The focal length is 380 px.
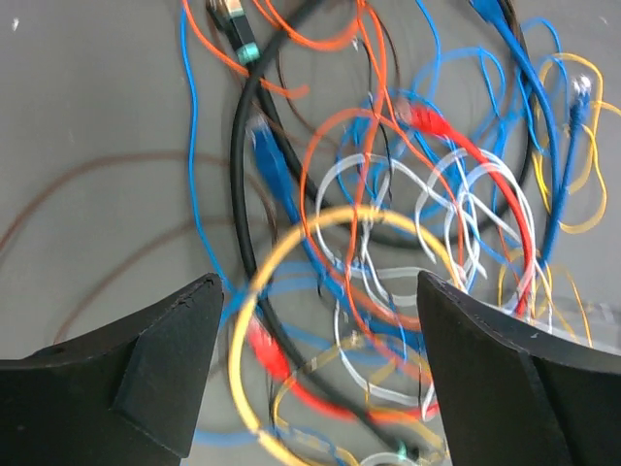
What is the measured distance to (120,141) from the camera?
17.7 centimetres

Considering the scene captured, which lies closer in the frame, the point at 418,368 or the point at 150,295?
the point at 150,295

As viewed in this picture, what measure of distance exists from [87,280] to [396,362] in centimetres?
19.9

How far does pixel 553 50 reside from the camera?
314 mm

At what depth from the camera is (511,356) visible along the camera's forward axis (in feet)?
0.24

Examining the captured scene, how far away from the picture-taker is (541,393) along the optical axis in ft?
0.21

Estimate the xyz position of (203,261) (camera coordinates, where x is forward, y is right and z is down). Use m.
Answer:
(0.201, -0.060, 0.015)

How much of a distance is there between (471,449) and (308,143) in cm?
17.1

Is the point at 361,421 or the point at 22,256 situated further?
the point at 361,421

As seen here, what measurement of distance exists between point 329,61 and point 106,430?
0.21m

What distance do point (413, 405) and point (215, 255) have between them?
187 mm

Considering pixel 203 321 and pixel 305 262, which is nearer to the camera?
pixel 203 321

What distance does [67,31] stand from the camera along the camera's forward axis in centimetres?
16.3

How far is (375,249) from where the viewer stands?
0.817ft

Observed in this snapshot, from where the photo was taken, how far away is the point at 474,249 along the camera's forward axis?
28.8 centimetres

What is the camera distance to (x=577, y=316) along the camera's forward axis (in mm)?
376

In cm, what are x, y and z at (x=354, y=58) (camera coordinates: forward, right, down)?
(22.9, 2.4, -10.6)
